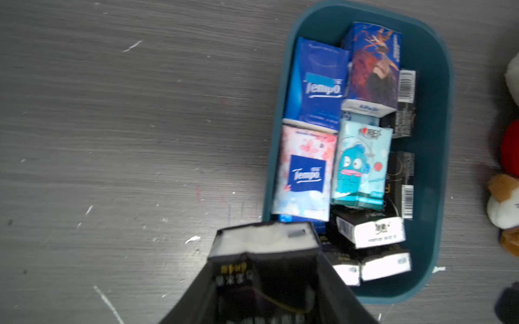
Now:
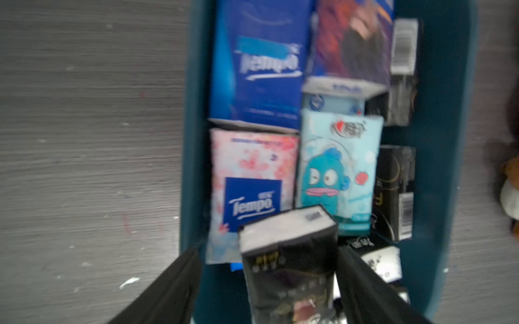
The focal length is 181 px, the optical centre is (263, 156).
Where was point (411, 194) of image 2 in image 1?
[411, 186]
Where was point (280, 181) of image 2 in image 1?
[325, 161]
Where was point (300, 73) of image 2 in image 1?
[341, 96]
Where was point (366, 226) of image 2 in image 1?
[380, 202]
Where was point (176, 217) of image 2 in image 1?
[234, 192]
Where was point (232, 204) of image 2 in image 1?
[294, 172]
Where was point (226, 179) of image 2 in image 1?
[291, 156]
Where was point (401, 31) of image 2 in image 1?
[404, 77]
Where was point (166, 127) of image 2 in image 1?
[235, 125]
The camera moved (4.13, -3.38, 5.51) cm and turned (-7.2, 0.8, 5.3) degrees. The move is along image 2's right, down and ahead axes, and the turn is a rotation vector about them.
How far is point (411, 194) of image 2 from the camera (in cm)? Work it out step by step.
Match in image 1: (411, 186)
Lens distortion: small
With the camera's turn undone = (411, 186) rotated by (7.2, -0.8, -5.3) degrees = (407, 149)
Disparity in y = 149 - 194 = -45 px
Pixels from centre = 149 - 156 = -7 px
Depth = (focal length * move down - pixels from centre * move ahead) / disparity = (181 * (-3.38) - (-7) * 5.51) / (-45) = (-611.78 - (-38.57)) / (-45) = -573.21 / (-45) = 12.7 cm
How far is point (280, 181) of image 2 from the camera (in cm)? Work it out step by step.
Match in image 1: (325, 161)
Lens distortion: small
With the camera's turn undone = (325, 161) rotated by (7.2, -0.8, -5.3) degrees = (322, 133)
Disparity in y = 133 - 181 = -48 px
Pixels from centre = 133 - 156 = -23 px
Depth = (focal length * move down - pixels from centre * move ahead) / disparity = (181 * (-3.38) - (-23) * 5.51) / (-48) = (-611.78 - (-126.73)) / (-48) = -485.05 / (-48) = 10.1 cm
